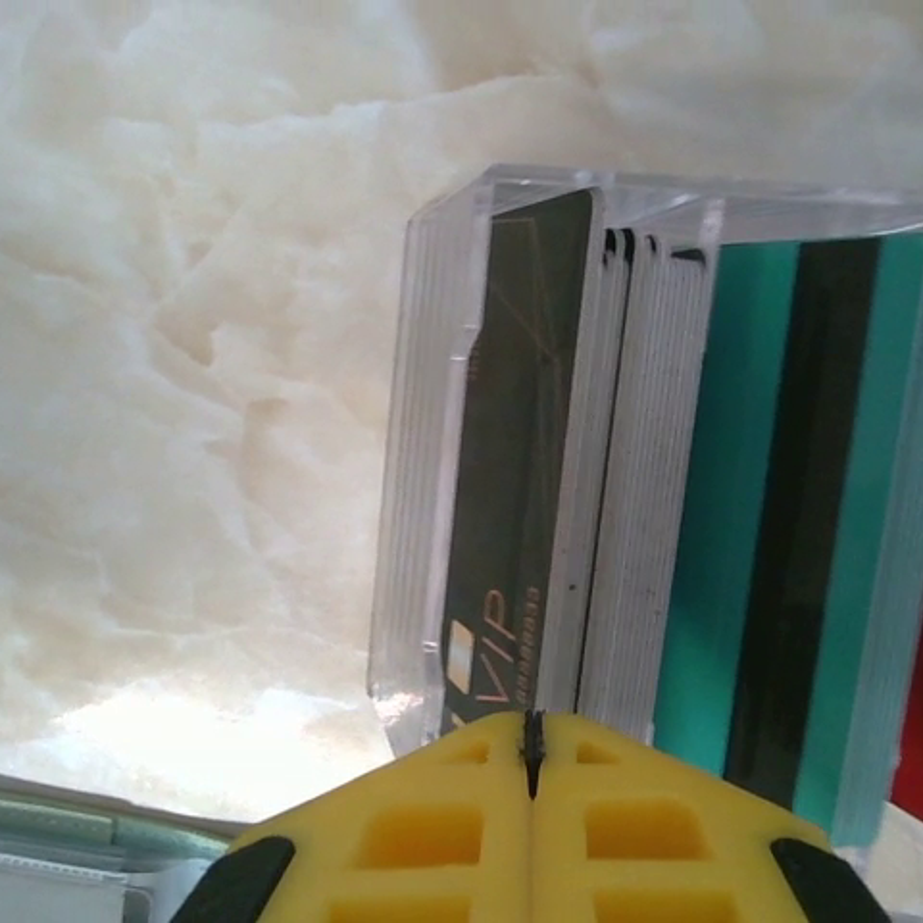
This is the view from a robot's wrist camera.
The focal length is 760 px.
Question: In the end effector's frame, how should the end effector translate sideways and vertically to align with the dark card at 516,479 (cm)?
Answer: left 0.3cm / up 2.2cm

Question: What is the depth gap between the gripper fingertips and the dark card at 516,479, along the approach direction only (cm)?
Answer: 3.2cm

